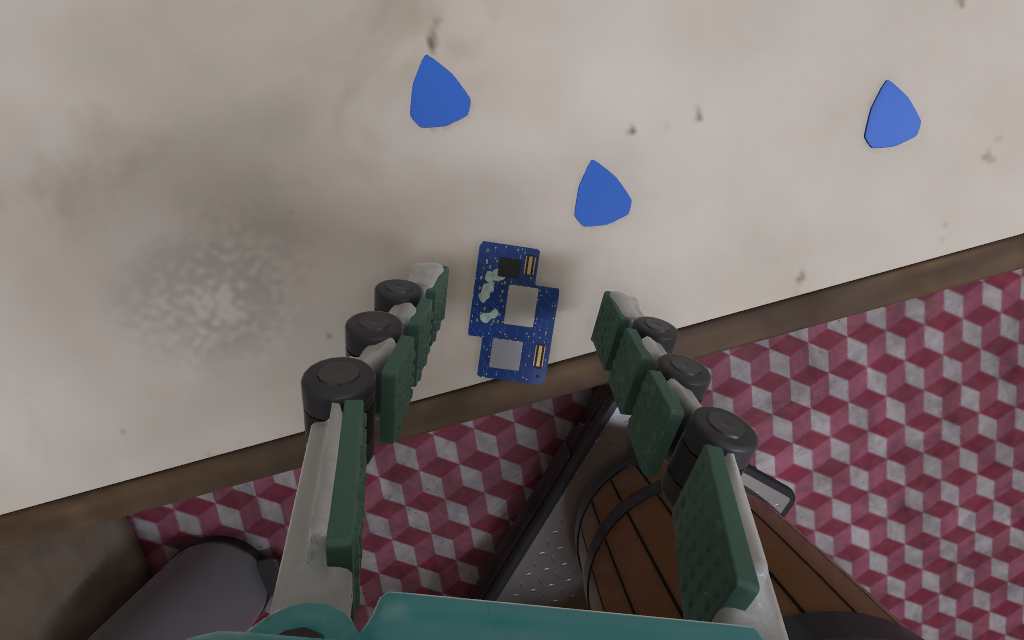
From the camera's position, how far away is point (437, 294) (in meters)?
0.14

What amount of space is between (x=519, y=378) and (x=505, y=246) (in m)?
0.06

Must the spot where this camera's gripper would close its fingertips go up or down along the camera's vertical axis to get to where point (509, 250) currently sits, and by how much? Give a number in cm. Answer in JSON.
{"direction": "up", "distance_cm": 3.4}

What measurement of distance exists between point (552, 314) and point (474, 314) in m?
0.04

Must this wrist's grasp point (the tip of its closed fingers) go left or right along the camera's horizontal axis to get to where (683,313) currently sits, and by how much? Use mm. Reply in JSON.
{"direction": "right", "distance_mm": 79}

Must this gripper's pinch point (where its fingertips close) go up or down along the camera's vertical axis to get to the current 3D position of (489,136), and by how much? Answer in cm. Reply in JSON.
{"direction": "up", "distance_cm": 8.4}

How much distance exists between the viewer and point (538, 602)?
900 mm

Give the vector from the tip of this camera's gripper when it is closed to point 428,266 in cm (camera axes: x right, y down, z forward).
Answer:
(-3.4, -2.1, 0.1)

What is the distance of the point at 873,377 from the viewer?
1035mm

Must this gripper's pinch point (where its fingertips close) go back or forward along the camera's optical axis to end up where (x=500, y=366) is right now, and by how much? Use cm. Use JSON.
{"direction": "forward", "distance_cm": 4.9}

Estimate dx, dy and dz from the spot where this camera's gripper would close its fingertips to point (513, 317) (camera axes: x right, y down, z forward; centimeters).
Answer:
(-0.4, -0.3, 4.6)

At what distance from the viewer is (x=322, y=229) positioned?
7.41 inches

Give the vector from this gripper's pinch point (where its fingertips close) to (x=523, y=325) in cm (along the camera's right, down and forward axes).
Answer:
(0.1, 0.1, 4.7)

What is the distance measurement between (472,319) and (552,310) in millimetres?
38

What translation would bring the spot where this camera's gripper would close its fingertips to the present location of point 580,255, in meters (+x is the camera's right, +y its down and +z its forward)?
(0.028, -0.032, 0.046)

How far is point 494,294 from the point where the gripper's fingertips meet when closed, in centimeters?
4.9

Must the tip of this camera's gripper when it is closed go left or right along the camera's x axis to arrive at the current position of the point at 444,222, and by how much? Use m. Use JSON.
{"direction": "left", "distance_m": 0.035}

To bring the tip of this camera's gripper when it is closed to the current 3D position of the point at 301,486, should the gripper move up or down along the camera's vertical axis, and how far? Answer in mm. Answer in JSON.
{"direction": "down", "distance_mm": 27}

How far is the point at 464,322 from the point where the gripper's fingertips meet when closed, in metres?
0.06

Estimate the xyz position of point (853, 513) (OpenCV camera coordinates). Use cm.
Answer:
(89.2, 50.5, 108.9)
